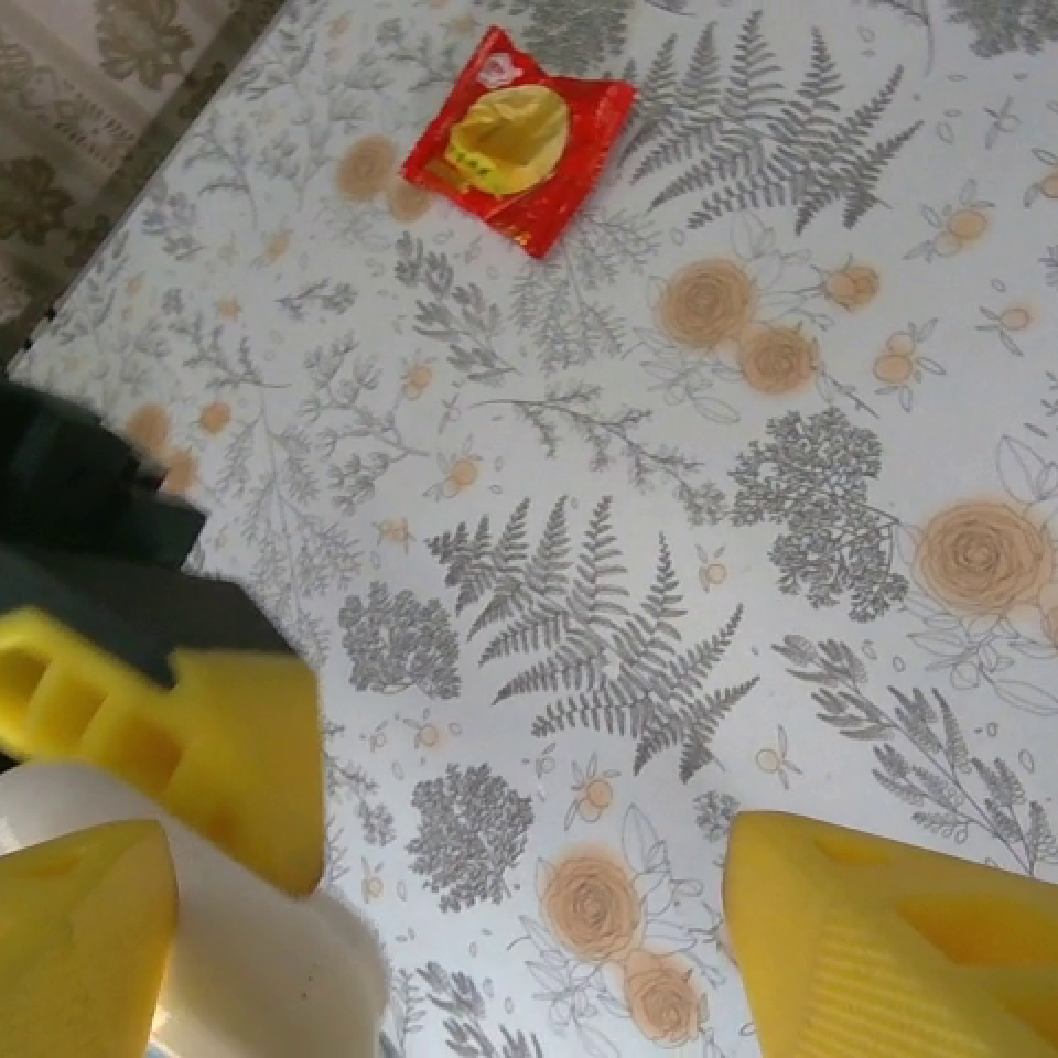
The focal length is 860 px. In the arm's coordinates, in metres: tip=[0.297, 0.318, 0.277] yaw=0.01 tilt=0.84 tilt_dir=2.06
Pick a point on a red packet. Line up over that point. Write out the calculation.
Red packet: pixel (516, 144)
Spot straight below the gripper: (770, 794)
Error right in the image ≈ -0.076 m
Error up in the image ≈ 0.300 m
Image right, in the arm's axes = (cos(yaw), sin(yaw)) = (cos(0.01), sin(0.01)) = (1.000, 0.010)
Image up, in the arm's axes = (-sin(yaw), cos(yaw)) = (-0.010, 1.000)
Move = error right × image right + error up × image up = -0.076 × (1.000, 0.010) + 0.300 × (-0.010, 1.000) = (-0.079, 0.299) m
Target = tip + move = (0.297, 0.318) + (-0.079, 0.299) = (0.218, 0.617) m
Length of the move = √((-0.079)² + 0.299²) = 0.309 m
Lined up before moving (within 0.02 m)? 0.309 ≥ 0.02, so no
